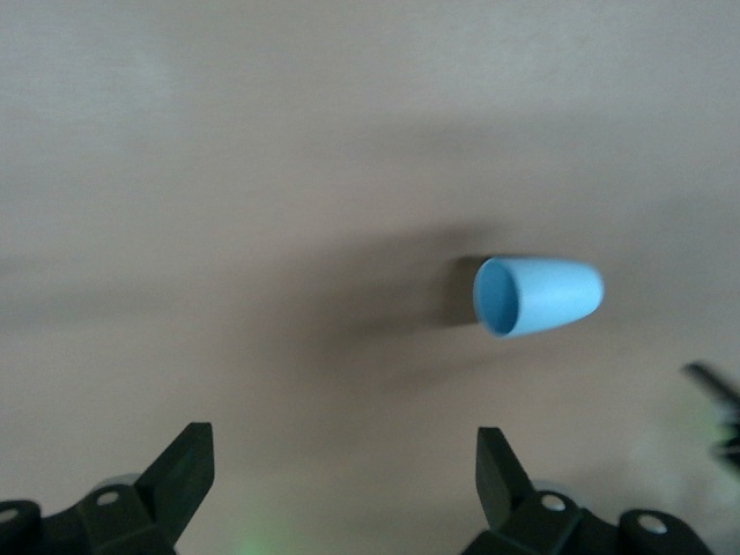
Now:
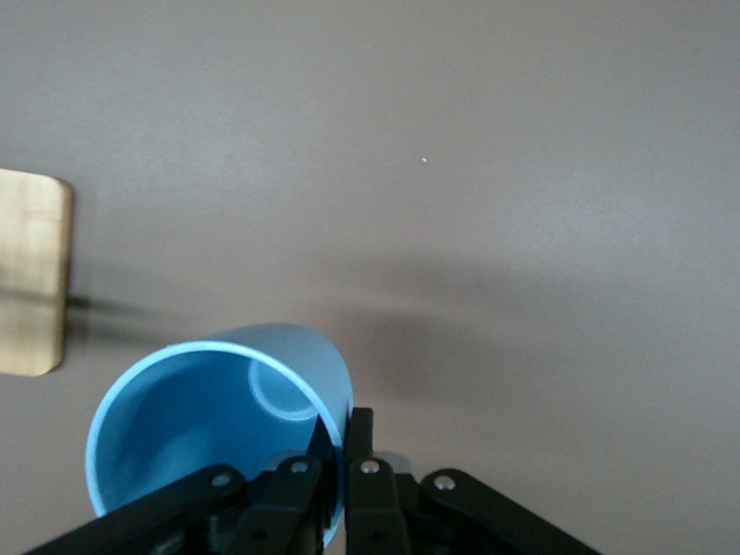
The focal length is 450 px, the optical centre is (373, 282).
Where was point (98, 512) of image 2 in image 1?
moved
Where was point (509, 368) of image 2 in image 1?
[296, 208]
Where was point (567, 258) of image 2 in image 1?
[317, 72]
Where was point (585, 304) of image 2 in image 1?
[356, 120]
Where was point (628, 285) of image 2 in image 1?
[397, 86]
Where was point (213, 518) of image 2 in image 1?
on the gripper
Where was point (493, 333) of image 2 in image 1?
[264, 176]
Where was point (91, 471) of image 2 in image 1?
moved
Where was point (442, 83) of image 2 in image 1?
out of view
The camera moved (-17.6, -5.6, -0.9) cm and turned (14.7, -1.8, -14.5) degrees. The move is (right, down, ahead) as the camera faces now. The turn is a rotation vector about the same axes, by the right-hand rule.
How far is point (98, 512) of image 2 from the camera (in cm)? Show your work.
In image 1: it moved, so can't triangulate
Estimated depth: about 13.2 cm
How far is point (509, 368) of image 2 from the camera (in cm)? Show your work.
In image 1: (296, 208)
Lens distortion: small
Without the rotation = (296, 208) rotated by (-14.7, 1.8, 14.5) degrees = (317, 308)
Parallax in x = 317 - 509 = -192 px
Pixels from centre = 317 - 373 = -56 px
Depth = (focal length * move right - pixels from centre * move ahead) / parallax = (450 * (-17.6) - (-56) * (-0.9)) / (-192) = (-7920 - 50.4) / (-192) = -7970.4 / (-192) = 41.5 cm
